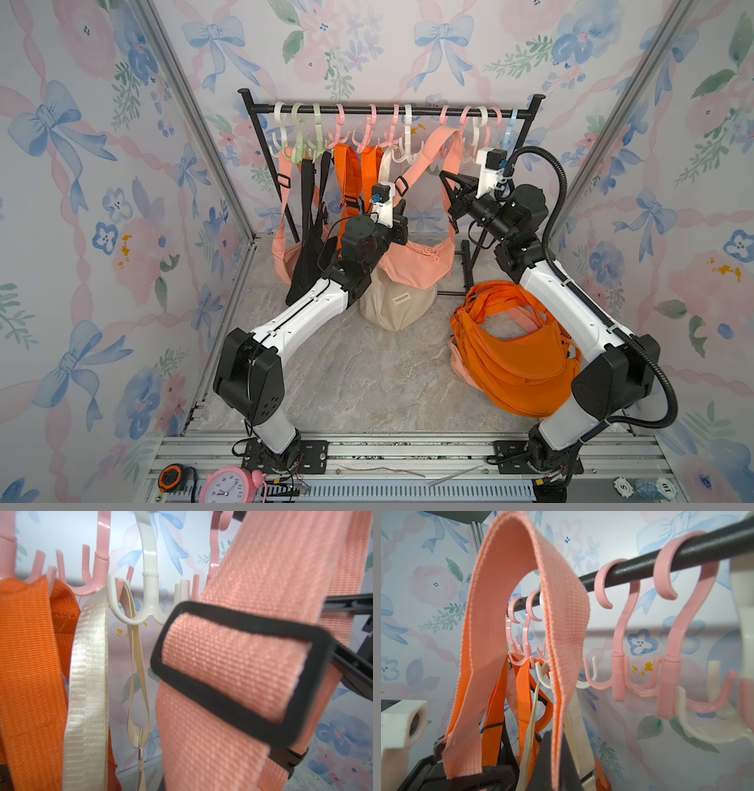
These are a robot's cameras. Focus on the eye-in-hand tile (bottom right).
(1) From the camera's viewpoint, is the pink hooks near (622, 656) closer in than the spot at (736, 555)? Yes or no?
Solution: No
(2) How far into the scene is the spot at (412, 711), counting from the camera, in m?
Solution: Approximately 0.118 metres
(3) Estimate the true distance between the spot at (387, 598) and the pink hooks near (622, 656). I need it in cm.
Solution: Approximately 69.7 centimetres
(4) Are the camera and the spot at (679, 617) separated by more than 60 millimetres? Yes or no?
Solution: Yes
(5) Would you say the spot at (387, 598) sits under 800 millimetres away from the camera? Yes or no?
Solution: Yes
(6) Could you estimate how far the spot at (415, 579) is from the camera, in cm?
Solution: Approximately 49.9 centimetres
